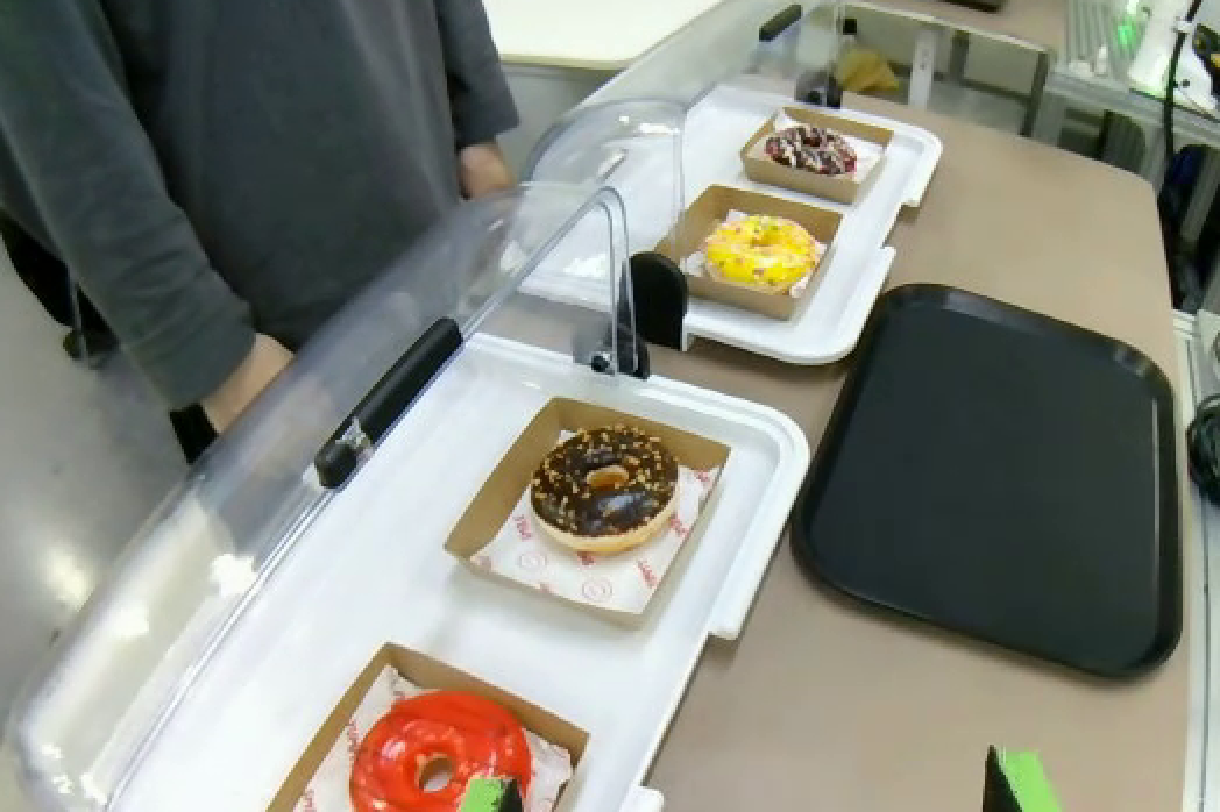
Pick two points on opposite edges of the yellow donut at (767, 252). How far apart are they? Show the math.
True size ≈ 9.5 cm
Edge pixels: (707, 237), (816, 265)
Size in pixels = √((816 − 707)² + (265 − 237)²) = 113 px
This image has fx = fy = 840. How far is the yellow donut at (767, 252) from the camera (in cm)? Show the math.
Distance from the camera = focal length × true size ÷ size in pixels = 840 × 9.5 ÷ 113 = 70.6 cm
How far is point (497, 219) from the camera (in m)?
0.440
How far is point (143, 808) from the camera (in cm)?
39.6
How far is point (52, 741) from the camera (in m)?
0.244
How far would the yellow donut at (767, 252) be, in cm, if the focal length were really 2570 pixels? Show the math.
Distance from the camera = focal length × true size ÷ size in pixels = 2570 × 9.5 ÷ 113 = 216.1 cm
